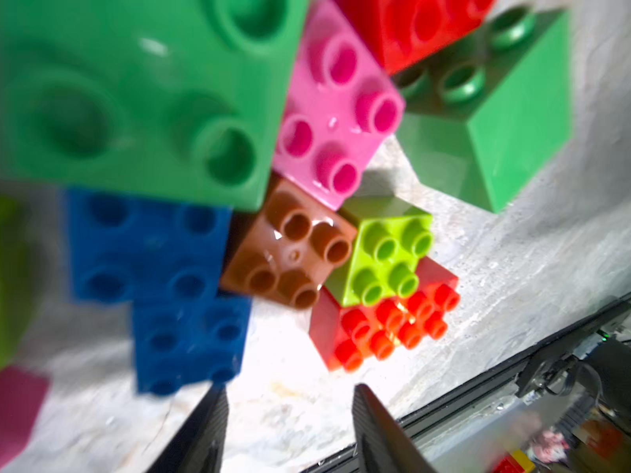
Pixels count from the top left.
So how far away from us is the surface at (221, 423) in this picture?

It's roughly 7.9cm from the lens.

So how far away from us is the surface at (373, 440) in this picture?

It's roughly 7.2cm from the lens.

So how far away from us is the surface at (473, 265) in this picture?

It's roughly 17.4cm from the lens.

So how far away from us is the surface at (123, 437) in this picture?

It's roughly 10.0cm from the lens.

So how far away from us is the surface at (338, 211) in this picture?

It's roughly 9.3cm from the lens.

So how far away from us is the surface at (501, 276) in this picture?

It's roughly 19.8cm from the lens.

